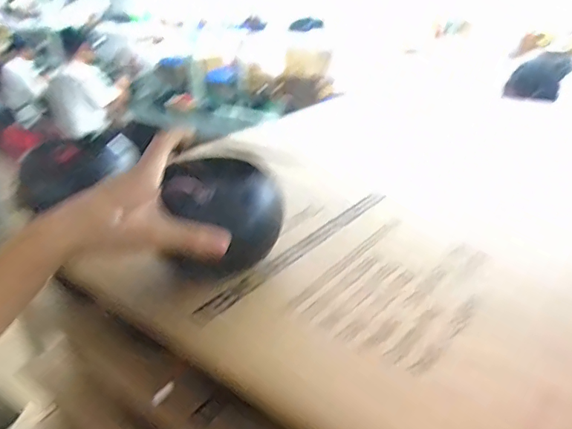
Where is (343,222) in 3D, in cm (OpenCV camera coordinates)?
(6.4, 0.9, 51.3)

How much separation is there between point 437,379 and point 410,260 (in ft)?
0.464

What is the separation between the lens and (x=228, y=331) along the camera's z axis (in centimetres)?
36.7

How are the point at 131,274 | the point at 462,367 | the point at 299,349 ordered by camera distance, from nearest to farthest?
the point at 462,367, the point at 299,349, the point at 131,274

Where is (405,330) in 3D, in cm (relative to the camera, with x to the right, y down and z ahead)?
(9.0, 8.8, 35.1)

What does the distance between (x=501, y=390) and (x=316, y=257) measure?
0.661 ft

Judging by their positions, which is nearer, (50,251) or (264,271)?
(50,251)

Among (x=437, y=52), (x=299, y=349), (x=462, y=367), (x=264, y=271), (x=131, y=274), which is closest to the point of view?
(x=462, y=367)

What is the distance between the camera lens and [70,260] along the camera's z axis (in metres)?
0.352

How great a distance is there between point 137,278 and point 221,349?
10.1 cm

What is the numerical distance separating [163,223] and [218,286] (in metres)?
0.079

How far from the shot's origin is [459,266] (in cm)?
41.8

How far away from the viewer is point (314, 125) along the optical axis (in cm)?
100.4

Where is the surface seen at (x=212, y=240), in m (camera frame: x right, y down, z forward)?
(-0.060, 0.021, 0.378)

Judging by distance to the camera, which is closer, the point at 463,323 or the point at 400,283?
the point at 463,323

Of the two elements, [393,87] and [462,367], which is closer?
[462,367]

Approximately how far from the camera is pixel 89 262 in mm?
364

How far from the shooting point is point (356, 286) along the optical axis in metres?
0.406

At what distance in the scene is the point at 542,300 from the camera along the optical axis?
394 millimetres

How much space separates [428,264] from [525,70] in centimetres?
136.6

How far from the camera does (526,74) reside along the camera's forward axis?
1.499 m

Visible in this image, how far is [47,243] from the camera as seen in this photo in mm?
330

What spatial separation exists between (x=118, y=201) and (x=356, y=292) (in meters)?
0.207
